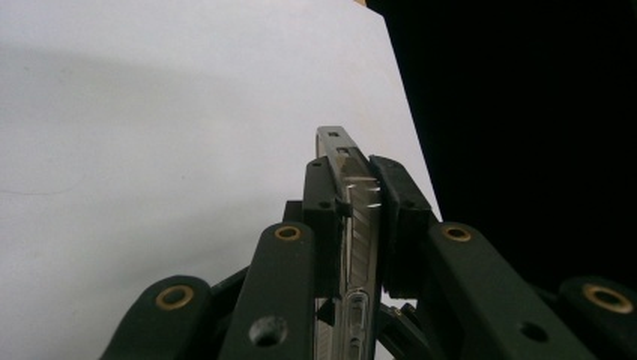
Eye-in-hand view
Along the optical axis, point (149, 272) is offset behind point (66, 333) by 1 inch.
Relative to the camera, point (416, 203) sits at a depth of 3 inches.
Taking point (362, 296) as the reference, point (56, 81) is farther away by 2 inches.
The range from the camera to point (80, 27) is 6 inches.
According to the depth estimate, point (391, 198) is 3 inches from the camera.
